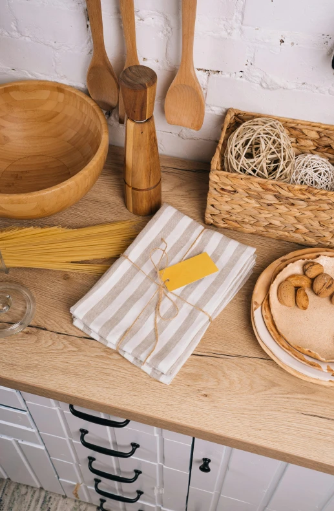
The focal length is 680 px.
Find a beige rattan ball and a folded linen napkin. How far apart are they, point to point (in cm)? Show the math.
Beige rattan ball: at (261, 150), depth ≈ 101.7 cm
Folded linen napkin: at (139, 294), depth ≈ 100.1 cm
Gap in the image plane ≈ 27.9 cm
Depth gap = 101.7 − 100.1 = 1.6 cm
Distance = √(gap in the image plane² + depth gap²) = √(27.9² + 1.6²) = 27.9 cm
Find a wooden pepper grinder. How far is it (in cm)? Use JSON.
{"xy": [140, 141], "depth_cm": 101.6}
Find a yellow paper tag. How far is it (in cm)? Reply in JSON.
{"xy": [188, 271], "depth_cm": 101.5}
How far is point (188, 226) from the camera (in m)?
1.06
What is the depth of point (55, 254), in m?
1.06
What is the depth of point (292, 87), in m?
1.05
